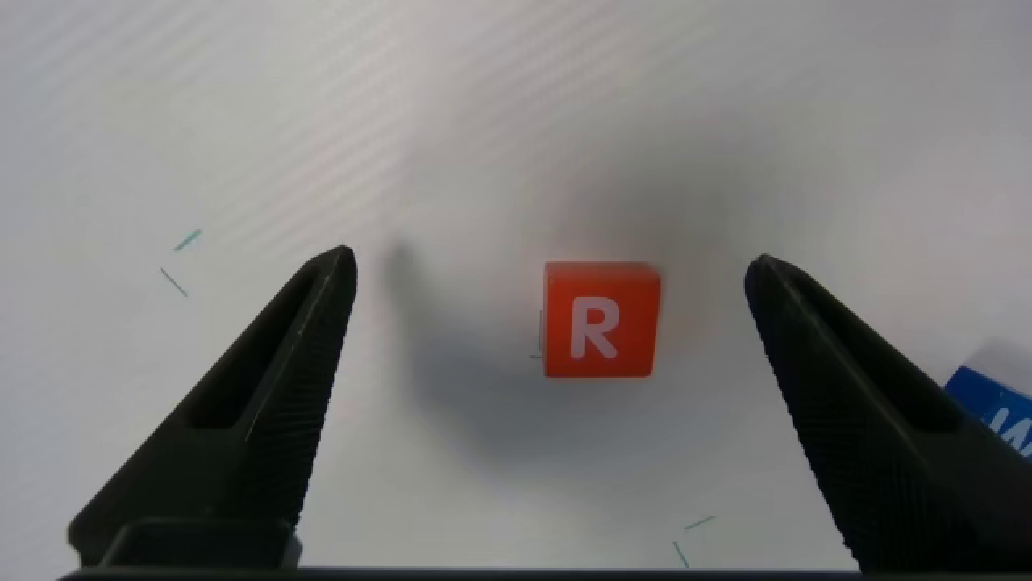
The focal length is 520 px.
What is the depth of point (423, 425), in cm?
16.4
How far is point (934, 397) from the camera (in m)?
0.082
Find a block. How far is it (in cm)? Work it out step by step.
Location: (600, 330)
Edges: (543, 318), (656, 322)
Size in the image = √((656 - 543)² + (322 - 318)²) = 113 px
Actual size ≈ 3.0 cm
Depth = focal length × actual size / size in the image = 520 × 3.0 / 113 = 13.8 cm
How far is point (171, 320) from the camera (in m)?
0.153
